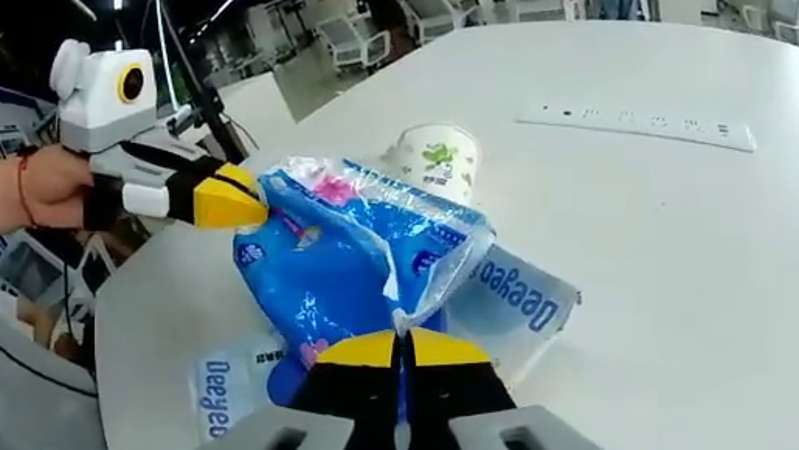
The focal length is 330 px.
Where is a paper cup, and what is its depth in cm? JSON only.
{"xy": [438, 159], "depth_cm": 24.0}
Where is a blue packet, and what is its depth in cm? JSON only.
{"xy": [348, 255], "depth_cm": 15.0}
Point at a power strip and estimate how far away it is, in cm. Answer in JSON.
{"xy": [639, 123], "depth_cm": 27.5}
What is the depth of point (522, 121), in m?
0.360
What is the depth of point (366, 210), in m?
0.166
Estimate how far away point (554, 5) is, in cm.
187.9
